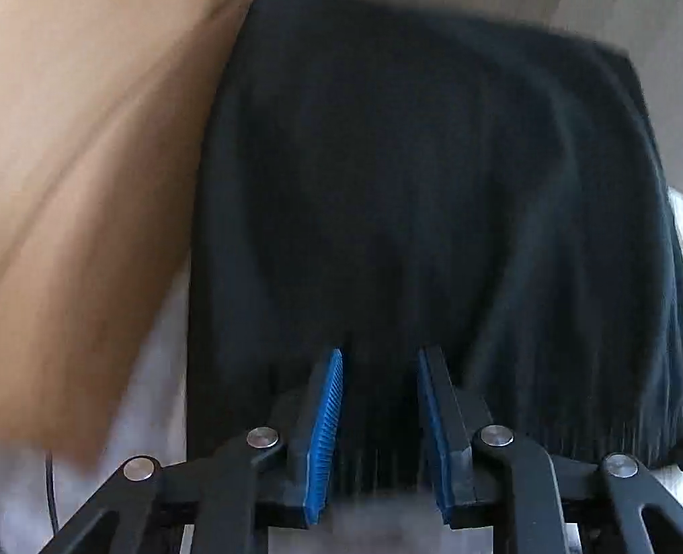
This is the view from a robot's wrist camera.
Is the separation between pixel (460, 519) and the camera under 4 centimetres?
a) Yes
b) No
b

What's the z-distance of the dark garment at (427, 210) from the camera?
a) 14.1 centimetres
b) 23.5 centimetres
a

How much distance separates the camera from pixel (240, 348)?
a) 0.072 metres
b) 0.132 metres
b

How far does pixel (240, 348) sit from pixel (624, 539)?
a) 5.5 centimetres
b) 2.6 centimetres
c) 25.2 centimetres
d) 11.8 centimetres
d

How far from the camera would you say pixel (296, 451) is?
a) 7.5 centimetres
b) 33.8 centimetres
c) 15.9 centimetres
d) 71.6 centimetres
a

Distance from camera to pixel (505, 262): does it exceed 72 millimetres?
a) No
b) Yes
b

